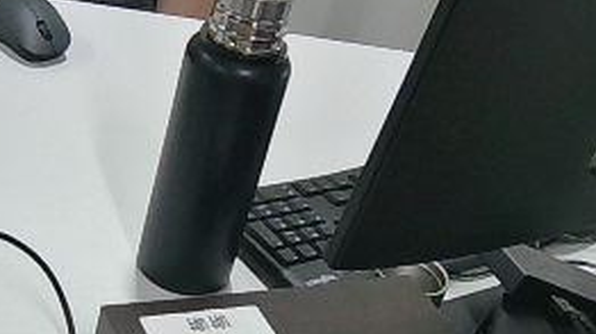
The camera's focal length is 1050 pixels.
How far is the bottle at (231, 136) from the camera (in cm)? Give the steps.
Actual size ≈ 6.7 cm
Edge pixels: (168, 120), (267, 145)
Size in pixels = √((267 − 168)² + (145 − 120)²) = 102 px
Depth = focal length × actual size ÷ size in pixels = 1050 × 6.7 ÷ 102 = 69.0 cm
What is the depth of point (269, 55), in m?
0.67
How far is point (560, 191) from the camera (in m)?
0.66
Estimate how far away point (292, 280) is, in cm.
77.8
